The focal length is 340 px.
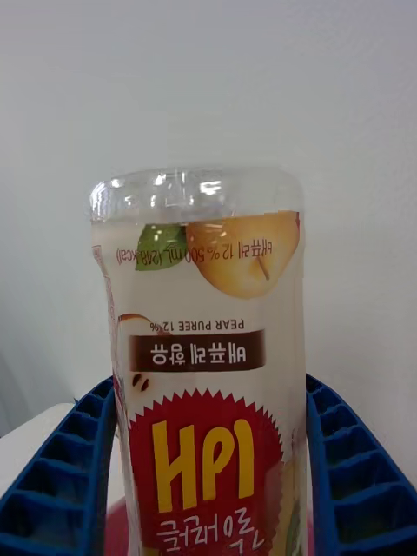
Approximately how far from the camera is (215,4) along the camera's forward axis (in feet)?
0.88

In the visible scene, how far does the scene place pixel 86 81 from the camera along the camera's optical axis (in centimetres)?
37.2

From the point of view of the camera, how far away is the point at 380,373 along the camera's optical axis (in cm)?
29.9

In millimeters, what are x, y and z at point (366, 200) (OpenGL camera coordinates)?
(122, 61, -256)

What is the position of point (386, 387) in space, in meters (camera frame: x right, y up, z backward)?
(0.161, -0.095, -0.301)

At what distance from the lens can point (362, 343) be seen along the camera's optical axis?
0.978ft

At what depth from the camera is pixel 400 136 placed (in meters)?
0.23

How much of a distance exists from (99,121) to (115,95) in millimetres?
38

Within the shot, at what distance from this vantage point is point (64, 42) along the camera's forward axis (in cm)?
36.8

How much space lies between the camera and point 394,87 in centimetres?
22.2

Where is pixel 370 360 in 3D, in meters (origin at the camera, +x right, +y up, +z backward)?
(0.146, -0.070, -0.299)

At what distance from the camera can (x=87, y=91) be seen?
376 mm

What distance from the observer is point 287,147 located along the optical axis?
10.93 inches
